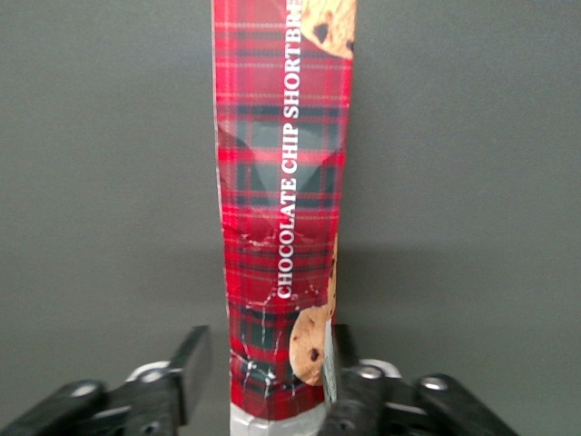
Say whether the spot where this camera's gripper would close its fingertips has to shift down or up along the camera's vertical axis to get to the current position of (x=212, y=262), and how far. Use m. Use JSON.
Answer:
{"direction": "up", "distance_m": 0.029}

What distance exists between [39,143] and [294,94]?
0.168 m

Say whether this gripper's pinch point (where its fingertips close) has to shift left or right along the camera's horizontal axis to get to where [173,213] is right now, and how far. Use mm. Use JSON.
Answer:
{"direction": "left", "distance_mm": 55}

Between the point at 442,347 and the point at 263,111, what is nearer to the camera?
the point at 263,111

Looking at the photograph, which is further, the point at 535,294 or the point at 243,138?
the point at 535,294

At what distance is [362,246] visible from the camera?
0.196m

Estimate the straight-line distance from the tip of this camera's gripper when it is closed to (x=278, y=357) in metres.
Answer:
0.052

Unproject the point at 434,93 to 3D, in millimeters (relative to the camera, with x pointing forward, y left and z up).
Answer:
(178, -72, 66)

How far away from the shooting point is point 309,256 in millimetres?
108

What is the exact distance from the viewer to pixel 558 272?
0.636 ft

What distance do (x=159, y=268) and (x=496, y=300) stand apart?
19.4 cm

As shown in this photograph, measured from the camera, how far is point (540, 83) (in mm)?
175

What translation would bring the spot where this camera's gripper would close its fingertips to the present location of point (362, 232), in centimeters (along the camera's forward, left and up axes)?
(3.1, -5.0, 4.7)

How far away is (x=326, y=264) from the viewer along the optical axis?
0.372ft

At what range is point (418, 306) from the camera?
0.201 metres

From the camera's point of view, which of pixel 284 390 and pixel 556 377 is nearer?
pixel 284 390

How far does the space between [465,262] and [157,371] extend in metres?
0.164

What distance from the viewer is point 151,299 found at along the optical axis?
8.19 inches

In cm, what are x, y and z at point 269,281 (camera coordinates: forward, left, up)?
(10.8, 0.7, -1.8)

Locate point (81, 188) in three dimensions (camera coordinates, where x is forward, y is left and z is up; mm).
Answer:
(196, 119, 19)

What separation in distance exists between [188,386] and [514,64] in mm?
207

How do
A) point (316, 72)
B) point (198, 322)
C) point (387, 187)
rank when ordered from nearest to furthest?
1. point (316, 72)
2. point (387, 187)
3. point (198, 322)

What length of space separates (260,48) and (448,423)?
0.363 ft

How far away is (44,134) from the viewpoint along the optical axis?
0.191 meters

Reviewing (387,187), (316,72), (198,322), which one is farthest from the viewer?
(198,322)

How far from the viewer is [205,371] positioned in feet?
0.500

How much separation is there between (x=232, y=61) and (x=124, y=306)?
16.9cm
